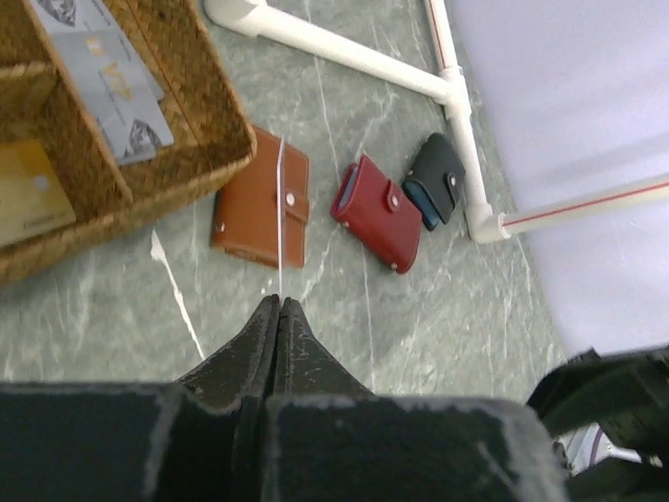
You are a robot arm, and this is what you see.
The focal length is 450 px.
Guess how far the point at (384, 56) is from the lens. Report lengths in centimeters.

50.2 centimetres

Guess how far the point at (503, 182) is from the lens. Report lengths in centimeters.

72.7 centimetres

Guess how far the point at (527, 67) is from the lens. Report lengths in centimeters.

72.9 centimetres

